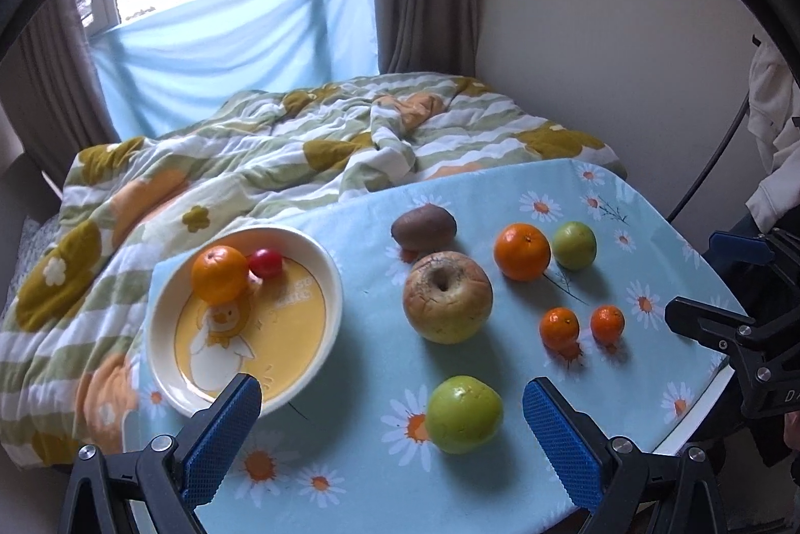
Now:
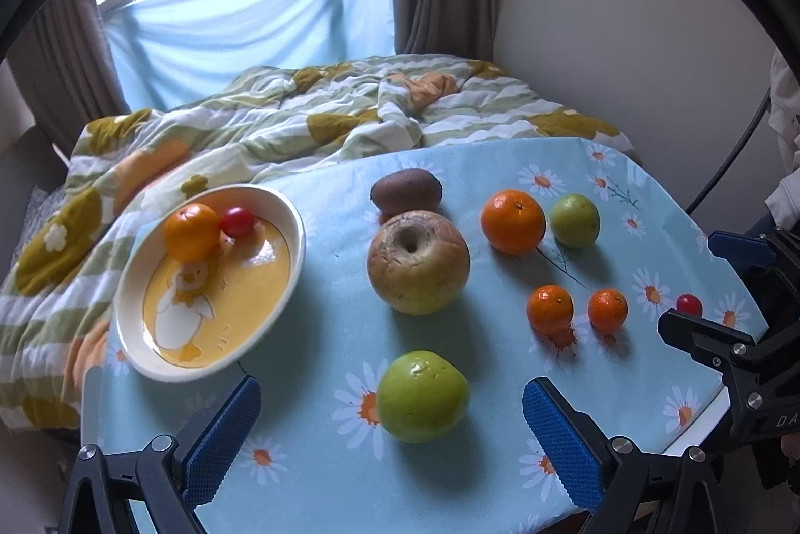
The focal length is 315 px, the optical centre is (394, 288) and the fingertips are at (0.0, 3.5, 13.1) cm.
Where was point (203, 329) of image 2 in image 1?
[244, 369]
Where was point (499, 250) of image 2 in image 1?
[511, 278]
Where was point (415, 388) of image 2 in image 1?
[463, 409]
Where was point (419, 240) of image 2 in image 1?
[450, 279]
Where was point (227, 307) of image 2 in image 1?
[266, 347]
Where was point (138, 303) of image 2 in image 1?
[169, 345]
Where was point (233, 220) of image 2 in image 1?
[261, 261]
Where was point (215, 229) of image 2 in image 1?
[244, 271]
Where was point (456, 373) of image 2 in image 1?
[492, 392]
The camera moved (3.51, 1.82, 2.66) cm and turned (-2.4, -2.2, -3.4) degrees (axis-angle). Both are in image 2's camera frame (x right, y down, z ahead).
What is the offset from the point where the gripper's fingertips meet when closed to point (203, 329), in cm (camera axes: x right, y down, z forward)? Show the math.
Match in image 1: (244, 369)
Lens distortion: too large to triangulate
Estimated depth ~ 22.6 cm
Right of the camera ~ -15.9 cm
Down from the camera ~ 3.4 cm
From the fingertips = (right, down, depth) - fingertips = (-15.9, 3.4, 22.6) - (0.0, 3.5, 13.1) = (-15.9, -0.1, 9.5) cm
Would closing now pinch that exact spot? no
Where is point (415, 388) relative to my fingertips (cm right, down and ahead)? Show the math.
Match in image 1: (463, 409)
Lens distortion: too large to triangulate
Estimated depth ~ 16.1 cm
Right of the camera ~ 1.1 cm
Down from the camera ~ 5.3 cm
From the fingertips = (right, down, depth) - fingertips = (1.1, 5.3, 16.1) - (0.0, 3.5, 13.1) = (1.1, 1.8, 3.0) cm
Would closing now pinch that exact spot? no
